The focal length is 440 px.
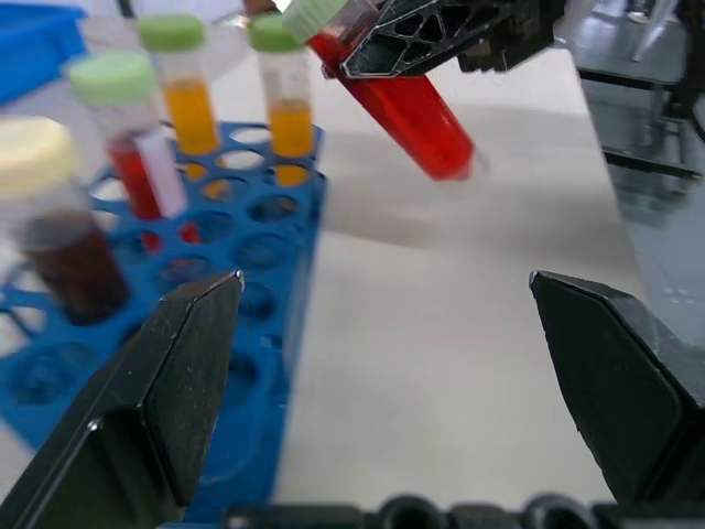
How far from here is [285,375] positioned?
185mm

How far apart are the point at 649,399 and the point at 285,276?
0.15 meters

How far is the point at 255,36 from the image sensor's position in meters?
0.23

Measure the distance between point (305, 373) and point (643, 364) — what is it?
0.521 ft

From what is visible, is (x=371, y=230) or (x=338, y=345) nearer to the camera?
(x=338, y=345)

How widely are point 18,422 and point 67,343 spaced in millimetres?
32

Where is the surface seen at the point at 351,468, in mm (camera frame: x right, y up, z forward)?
(0, -80, 170)

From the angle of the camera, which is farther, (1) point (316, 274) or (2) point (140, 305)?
(1) point (316, 274)

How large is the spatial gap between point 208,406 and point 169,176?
6.51 inches

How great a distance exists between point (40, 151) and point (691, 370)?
170 millimetres

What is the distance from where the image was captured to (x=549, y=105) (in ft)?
1.43

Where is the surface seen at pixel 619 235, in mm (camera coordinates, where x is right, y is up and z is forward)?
(174, 20, 281)

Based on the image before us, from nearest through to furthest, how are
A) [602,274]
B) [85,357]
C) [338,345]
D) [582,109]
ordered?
[85,357], [338,345], [602,274], [582,109]

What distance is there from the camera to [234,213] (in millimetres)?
226

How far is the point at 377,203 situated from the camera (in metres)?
0.31

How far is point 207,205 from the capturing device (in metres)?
0.23

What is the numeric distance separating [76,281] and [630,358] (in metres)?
0.17

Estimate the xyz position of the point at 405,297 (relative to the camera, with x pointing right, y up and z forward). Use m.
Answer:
(0.030, -0.017, 0.240)

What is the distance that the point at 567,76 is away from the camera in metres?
0.50

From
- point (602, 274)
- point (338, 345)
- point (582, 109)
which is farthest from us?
point (582, 109)

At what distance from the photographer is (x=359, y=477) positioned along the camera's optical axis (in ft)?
0.55

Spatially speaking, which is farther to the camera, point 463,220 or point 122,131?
point 463,220

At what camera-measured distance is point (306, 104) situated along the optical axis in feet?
0.85
